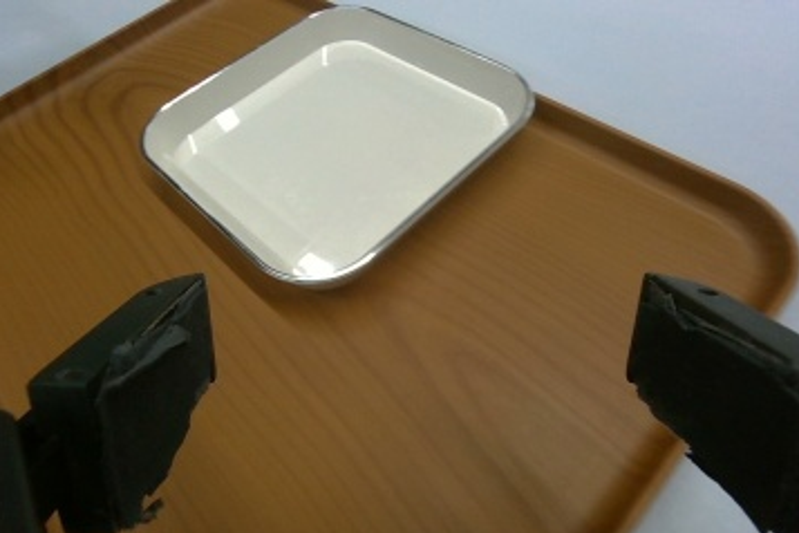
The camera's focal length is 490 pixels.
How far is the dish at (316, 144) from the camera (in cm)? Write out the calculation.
Actual size ≈ 15.1 cm
Edge pixels: (218, 227), (432, 36)
Size in pixels = √((432 − 218)² + (227 − 36)²) = 287 px
Depth = focal length × actual size ÷ size in pixels = 490 × 15.1 ÷ 287 = 25.8 cm
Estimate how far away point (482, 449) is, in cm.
15.9
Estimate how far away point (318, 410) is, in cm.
17.4
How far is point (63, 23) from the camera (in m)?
0.361
